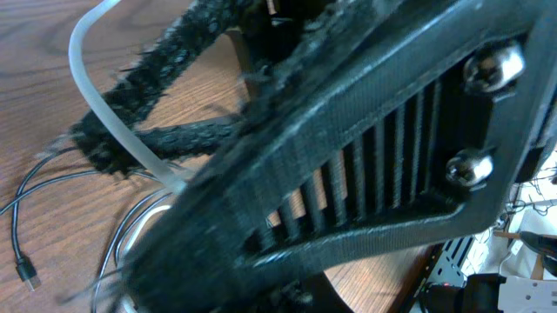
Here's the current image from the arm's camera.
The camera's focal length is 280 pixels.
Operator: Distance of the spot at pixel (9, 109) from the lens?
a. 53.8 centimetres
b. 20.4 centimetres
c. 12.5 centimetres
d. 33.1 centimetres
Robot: d
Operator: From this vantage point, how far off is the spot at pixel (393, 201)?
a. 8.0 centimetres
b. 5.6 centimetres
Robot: b
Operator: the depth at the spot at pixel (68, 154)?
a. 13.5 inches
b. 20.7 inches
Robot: a
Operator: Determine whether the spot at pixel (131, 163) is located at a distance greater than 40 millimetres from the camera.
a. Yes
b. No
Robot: a
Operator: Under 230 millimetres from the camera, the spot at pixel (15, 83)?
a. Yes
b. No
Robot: b
